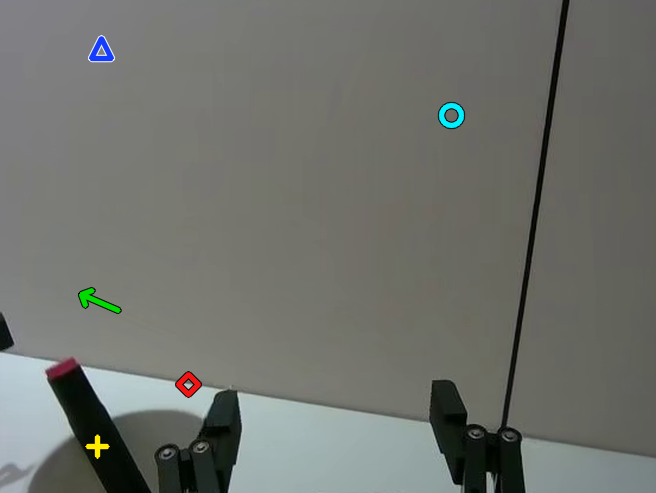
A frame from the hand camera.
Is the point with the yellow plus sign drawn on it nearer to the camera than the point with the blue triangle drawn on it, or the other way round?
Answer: the point with the yellow plus sign drawn on it
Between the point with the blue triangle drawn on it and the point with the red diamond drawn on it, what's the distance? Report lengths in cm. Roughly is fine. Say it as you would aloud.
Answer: thirty-two centimetres
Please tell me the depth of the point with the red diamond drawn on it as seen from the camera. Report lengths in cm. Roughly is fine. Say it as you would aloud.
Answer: forty-eight centimetres
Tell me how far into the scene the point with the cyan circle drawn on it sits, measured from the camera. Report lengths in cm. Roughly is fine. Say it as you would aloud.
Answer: thirty-three centimetres
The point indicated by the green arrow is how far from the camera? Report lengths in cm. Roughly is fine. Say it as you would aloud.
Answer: forty-nine centimetres
